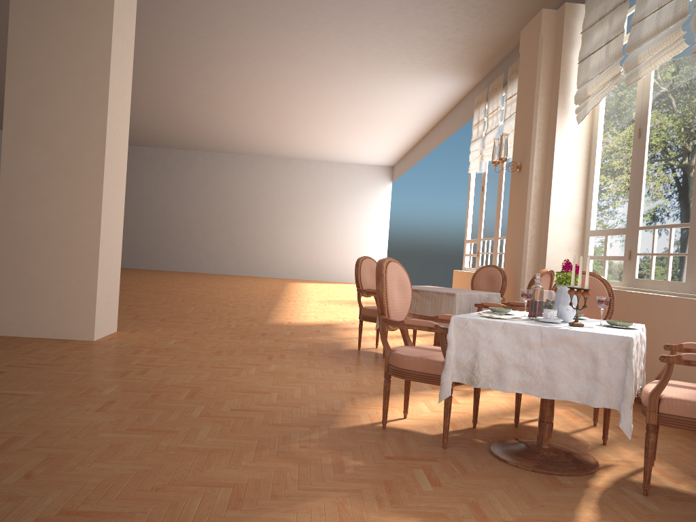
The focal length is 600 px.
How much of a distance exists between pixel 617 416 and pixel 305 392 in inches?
80.6

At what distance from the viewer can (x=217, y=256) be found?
785 inches

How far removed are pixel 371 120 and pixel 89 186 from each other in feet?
29.9

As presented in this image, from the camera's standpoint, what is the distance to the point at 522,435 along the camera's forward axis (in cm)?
334

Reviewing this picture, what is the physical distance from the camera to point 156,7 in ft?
26.0

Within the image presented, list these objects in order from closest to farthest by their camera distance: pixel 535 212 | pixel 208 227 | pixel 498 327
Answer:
pixel 498 327 < pixel 535 212 < pixel 208 227

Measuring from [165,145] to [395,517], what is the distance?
61.3 feet

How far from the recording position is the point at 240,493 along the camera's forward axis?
228 cm

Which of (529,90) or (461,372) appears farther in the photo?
(529,90)

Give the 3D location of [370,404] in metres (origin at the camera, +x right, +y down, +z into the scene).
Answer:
(0.14, 0.86, 3.80)

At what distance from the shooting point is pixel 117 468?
2.44 metres

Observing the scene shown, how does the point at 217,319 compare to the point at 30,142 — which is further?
the point at 217,319

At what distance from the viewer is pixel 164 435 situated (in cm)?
291

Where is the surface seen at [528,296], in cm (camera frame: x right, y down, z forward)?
(90, 14, 299)

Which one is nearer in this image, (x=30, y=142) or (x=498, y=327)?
(x=498, y=327)

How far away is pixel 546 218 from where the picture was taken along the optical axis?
5.81 metres

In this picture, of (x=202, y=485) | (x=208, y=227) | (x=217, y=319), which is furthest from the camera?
(x=208, y=227)

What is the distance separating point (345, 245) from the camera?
66.3 feet

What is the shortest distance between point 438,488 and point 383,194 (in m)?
18.1

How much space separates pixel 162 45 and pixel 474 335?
27.7ft

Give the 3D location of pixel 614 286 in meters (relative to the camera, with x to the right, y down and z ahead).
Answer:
(2.27, 0.15, 5.13)

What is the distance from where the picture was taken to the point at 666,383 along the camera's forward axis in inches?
98.6

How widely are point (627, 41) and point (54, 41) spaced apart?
15.9 ft
